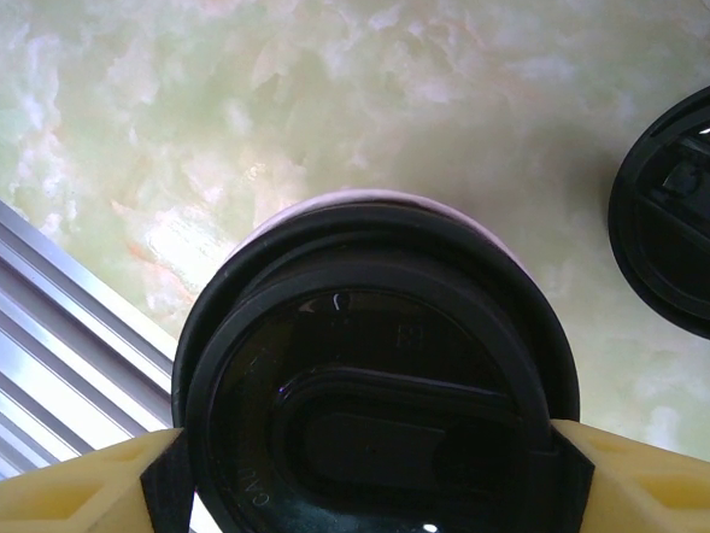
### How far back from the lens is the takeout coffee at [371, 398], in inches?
3.4 inches

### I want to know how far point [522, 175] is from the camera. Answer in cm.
20.2 centimetres

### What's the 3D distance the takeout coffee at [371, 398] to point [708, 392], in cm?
19.1 centimetres

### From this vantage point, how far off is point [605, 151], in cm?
19.6 centimetres

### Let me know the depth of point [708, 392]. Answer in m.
0.201 metres

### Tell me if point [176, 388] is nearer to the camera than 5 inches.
yes

